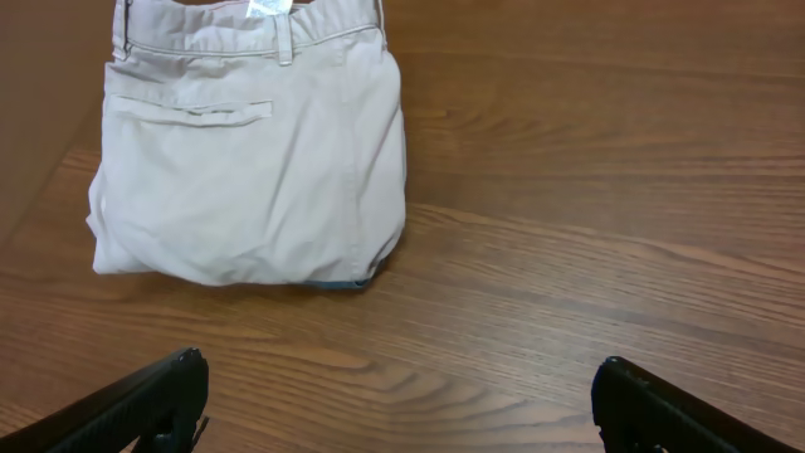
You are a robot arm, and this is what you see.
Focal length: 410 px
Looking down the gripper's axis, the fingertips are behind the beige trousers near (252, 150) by 25.1 cm.
